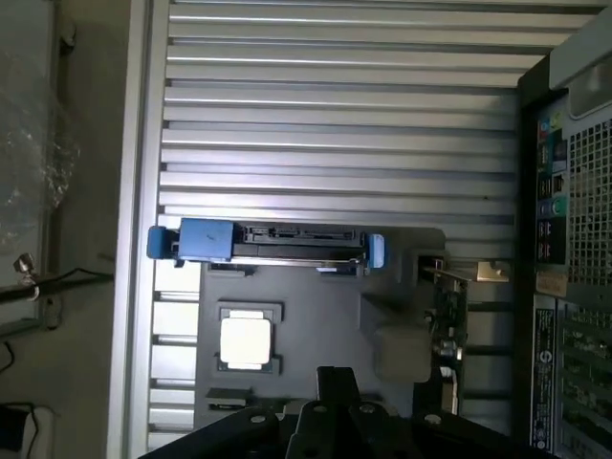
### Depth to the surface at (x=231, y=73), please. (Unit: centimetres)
35.5 centimeters

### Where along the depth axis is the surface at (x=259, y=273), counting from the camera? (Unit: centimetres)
33.8 centimeters

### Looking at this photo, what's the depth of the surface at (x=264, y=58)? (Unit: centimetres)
35.5 centimeters

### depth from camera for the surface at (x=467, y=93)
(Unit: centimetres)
34.7 centimeters

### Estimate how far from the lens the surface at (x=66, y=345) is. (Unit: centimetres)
114.4 centimeters

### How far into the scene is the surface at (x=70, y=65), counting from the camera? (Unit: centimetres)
122.0 centimeters

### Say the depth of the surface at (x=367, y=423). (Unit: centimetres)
9.5 centimeters

